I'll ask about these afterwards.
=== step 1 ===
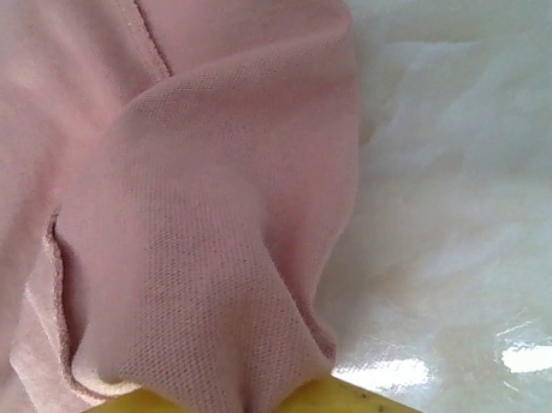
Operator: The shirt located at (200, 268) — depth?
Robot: I'd say 8.0 centimetres.
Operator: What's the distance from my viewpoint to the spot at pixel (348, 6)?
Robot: Roughly 13.0 centimetres from the viewpoint.
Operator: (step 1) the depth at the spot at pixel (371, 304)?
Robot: Depth: 14.6 centimetres.
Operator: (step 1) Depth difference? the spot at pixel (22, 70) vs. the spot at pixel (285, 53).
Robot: It's 2.8 centimetres deeper.
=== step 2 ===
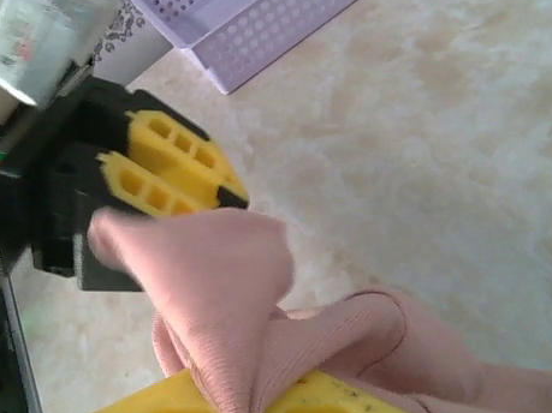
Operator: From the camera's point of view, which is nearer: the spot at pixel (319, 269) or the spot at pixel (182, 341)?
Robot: Should be the spot at pixel (182, 341).
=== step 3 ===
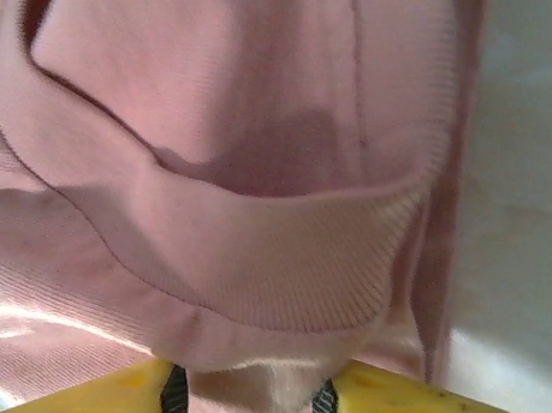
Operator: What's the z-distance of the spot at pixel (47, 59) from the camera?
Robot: Somewhere near 11.5 centimetres.
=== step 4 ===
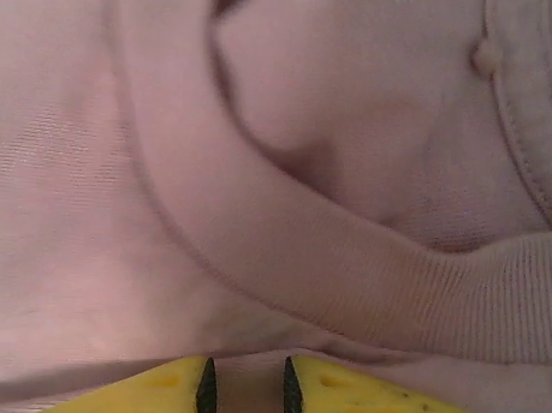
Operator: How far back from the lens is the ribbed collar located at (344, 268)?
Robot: That's 10.2 centimetres.
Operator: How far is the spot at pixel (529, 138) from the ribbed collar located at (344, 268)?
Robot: Estimated: 4.7 centimetres.
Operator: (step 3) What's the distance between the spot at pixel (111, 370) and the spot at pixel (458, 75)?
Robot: They're about 9.8 centimetres apart.
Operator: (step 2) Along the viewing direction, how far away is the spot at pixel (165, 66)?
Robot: Roughly 66.4 centimetres.
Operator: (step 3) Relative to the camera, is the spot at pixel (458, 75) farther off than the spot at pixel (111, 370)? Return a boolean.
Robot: False
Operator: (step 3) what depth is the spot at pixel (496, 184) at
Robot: Approximately 9.3 centimetres.
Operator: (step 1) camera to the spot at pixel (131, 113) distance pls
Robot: Roughly 11.7 centimetres from the viewpoint.
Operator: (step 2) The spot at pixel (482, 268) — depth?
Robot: I'd say 32.5 centimetres.
